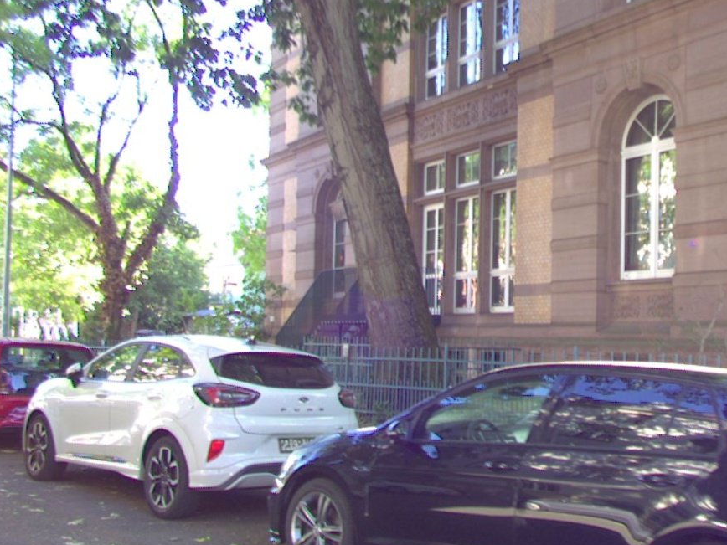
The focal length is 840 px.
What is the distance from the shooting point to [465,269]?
18.2 metres

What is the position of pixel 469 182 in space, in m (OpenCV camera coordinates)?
(2.35, -1.93, 18.25)

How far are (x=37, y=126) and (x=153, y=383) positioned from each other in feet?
68.5

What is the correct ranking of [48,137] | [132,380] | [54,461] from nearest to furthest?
[132,380] → [54,461] → [48,137]

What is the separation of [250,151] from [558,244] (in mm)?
24031

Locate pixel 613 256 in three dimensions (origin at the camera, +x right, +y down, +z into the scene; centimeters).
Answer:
(430, -28, 1392)

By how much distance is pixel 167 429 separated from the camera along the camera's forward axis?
7.39 m

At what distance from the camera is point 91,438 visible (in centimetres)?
835

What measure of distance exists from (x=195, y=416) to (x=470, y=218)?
11.9 m

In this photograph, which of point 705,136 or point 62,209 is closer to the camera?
point 705,136

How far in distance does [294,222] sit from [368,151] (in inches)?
505

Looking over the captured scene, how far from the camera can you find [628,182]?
14.1m

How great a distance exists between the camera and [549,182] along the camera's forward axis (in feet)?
50.5

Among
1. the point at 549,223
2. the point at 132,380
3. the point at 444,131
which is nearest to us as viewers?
the point at 132,380

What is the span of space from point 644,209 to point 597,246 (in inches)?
45.0

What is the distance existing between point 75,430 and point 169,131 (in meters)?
15.4

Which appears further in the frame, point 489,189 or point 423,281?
point 489,189

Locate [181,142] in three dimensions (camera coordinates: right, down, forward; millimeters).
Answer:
(-4603, -3283, 23197)

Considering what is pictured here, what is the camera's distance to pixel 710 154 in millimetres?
11914

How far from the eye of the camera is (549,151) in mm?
15449

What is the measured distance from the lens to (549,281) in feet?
50.0

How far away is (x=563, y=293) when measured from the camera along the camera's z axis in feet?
47.7
